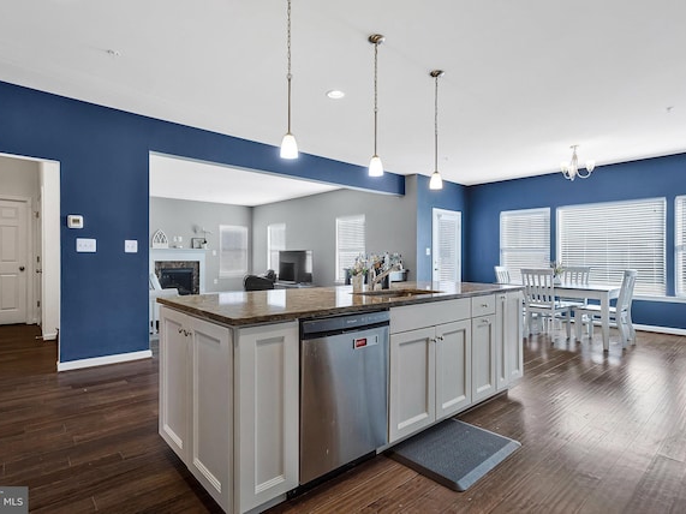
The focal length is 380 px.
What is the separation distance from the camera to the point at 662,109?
3.98 metres

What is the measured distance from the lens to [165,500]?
1.74m

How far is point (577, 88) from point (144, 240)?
447cm

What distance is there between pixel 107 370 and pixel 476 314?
11.1ft

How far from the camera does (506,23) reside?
2.51m

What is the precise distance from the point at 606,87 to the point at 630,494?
3223 millimetres

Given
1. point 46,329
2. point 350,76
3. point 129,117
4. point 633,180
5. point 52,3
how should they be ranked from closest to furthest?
point 52,3 < point 350,76 < point 129,117 < point 46,329 < point 633,180

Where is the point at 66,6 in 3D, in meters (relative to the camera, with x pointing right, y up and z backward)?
(-1.69, 1.53, -2.26)

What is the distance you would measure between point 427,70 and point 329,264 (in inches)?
228

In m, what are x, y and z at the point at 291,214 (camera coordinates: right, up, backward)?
(-1.31, 1.08, -9.54)

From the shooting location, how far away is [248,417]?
1.56m

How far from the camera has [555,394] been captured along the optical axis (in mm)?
3247

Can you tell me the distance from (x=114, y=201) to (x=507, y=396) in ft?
13.6

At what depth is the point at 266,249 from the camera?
407 inches

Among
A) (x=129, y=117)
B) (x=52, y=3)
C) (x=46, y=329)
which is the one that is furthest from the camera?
(x=46, y=329)

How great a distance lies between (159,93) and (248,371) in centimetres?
305

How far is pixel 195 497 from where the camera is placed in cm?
177

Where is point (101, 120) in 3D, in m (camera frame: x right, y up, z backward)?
(-2.42, 1.37, -3.71)

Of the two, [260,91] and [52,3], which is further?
[260,91]

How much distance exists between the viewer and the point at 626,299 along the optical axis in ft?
16.4

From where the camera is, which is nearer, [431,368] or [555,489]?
[555,489]

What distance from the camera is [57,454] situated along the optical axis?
2.09 m
